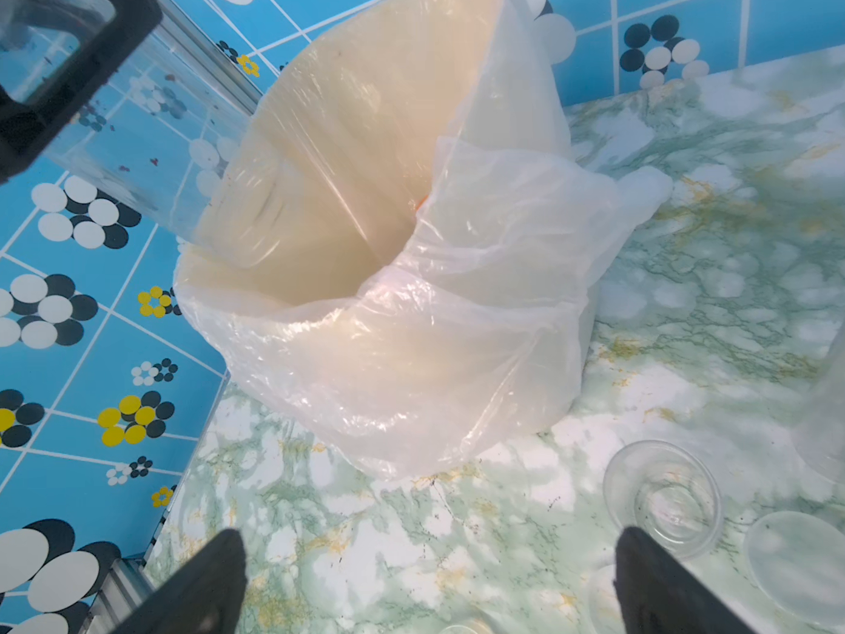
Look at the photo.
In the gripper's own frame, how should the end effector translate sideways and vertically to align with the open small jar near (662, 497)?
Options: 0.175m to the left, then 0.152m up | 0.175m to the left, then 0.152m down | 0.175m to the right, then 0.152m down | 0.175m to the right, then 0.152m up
0.175m to the right, then 0.152m down
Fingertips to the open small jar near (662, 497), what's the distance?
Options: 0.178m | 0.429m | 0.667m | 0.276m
0.276m
